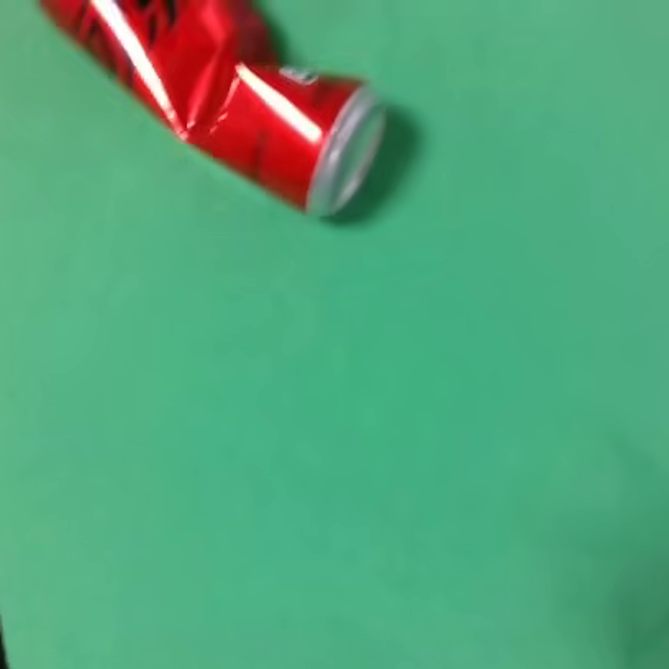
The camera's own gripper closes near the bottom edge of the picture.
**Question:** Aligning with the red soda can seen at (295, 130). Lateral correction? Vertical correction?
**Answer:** left 3.4 cm; up 2.2 cm

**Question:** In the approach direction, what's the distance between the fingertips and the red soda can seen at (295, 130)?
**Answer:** 28.7 cm

